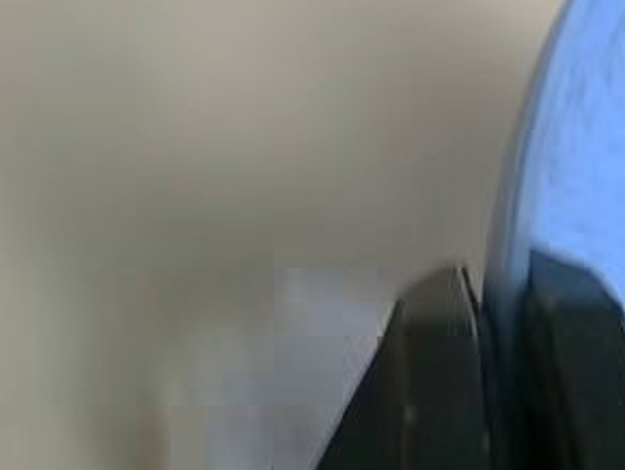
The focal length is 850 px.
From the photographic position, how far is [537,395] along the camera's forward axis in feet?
0.233

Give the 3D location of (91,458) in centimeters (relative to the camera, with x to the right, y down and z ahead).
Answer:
(-4.7, 4.8, 18.9)

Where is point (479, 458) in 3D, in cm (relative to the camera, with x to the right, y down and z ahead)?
(1.3, 1.7, 6.4)

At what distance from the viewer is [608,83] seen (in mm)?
122

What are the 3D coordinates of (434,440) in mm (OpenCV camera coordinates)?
(9, 16, 65)

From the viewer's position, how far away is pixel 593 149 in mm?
118

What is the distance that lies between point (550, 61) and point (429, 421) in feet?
0.172

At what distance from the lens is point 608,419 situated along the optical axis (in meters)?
0.065

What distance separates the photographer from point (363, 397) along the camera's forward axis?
0.233 ft

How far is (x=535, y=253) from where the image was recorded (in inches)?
3.35

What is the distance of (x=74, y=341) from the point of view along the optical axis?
0.657 ft

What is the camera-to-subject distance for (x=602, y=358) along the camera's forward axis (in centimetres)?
7.0

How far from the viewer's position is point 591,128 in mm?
119
